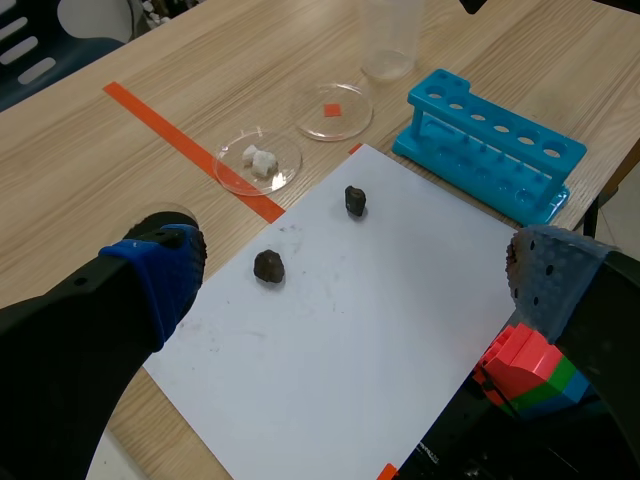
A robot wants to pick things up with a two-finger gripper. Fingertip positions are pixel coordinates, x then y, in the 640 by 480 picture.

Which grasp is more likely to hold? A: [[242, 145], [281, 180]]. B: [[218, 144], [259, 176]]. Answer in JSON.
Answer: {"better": "A", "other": "finger_hits_object"}

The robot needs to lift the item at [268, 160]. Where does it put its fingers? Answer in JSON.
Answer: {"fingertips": [[245, 179], [271, 149]]}

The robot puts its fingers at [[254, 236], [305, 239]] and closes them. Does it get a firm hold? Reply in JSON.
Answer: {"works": false, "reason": "misses"}

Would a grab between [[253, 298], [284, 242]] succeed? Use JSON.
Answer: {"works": true}

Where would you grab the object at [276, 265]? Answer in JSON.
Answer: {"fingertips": [[243, 279], [294, 261]]}

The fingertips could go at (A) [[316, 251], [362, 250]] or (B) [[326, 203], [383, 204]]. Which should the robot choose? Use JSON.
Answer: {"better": "B", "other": "misses"}

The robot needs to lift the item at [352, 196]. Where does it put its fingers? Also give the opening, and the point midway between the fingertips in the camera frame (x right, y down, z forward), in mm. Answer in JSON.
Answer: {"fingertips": [[333, 205], [376, 206]], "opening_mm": 40, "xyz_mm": [29, -39, 370]}

